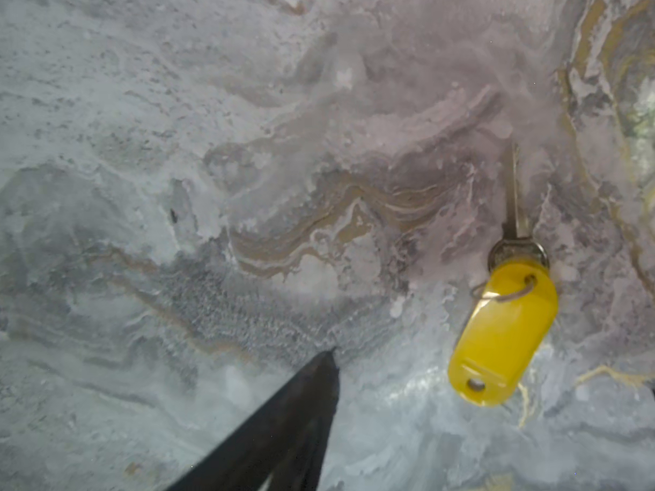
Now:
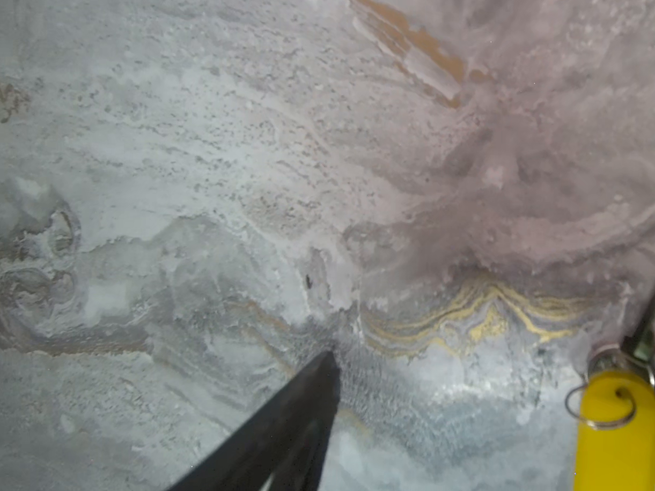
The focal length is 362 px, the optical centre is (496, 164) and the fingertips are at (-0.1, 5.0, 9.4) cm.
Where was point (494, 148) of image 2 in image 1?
[340, 50]
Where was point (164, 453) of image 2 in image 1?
[35, 436]
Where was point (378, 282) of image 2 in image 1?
[245, 203]
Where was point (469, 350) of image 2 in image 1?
[340, 255]
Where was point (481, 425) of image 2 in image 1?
[359, 327]
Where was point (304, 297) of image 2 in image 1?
[171, 233]
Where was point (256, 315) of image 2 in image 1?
[121, 263]
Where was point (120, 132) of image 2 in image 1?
out of view
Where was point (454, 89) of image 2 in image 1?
out of view
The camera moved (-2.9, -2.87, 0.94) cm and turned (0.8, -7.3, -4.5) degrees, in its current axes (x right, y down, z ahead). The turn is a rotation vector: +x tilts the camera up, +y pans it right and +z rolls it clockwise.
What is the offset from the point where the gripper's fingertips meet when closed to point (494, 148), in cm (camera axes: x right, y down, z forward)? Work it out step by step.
Same point in image 1: (340, 50)
Lens distortion: small
Without the rotation = (340, 50) rotated by (-0.8, 7.3, 4.5) degrees = (401, 51)
Shift in y = 51 − 148 = -97 px
Pixels from centre = 51 − 164 = -113 px
Depth = (focal length × move down − pixels from centre × move ahead) / shift = (362 × (-2.87) − (-113) × 0.94) / (-97) = (-1038.94 − (-106.22)) / (-97) = -932.72 / (-97) = 9.6 cm
Right of the camera = (x − centre x) × depth / focal length = (494 − 496) × 9.6 / 362 = -0.1 cm
Down from the camera = (y − centre y) × depth / focal length = (148 − 164) × 9.6 / 362 = -0.4 cm
From the fingertips = (right, down, depth) − fingertips = (-0.1, -0.4, 9.6) − (-0.1, 5.0, 9.4) = (0.0, -5.4, 0.2) cm
If I closed now, would that point be between the fingertips? no
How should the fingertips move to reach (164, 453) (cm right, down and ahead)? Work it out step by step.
Same point in image 1: (35, 436)
Lens distortion: small
Without the rotation = (35, 436) rotated by (-0.8, 7.3, 4.5) degrees = (120, 375)
Shift in y = 375 − 453 = -78 px
Pixels from centre = 375 − 164 = 211 px
Depth = (focal length × move down − pixels from centre × move ahead) / shift = (362 × (-2.87) − 211 × 0.94) / (-78) = (-1038.94 − 198.34) / (-78) = -1237.28 / (-78) = 15.9 cm
Right of the camera ≈ -14.6 cm
Down from the camera ≈ 11.9 cm
From the fingertips = (right, down, depth) − fingertips = (-14.6, 11.9, 15.9) − (-0.1, 5.0, 9.4) = (-14.5, 6.9, 6.5) cm
If I closed now, would that point be between the fingertips? no
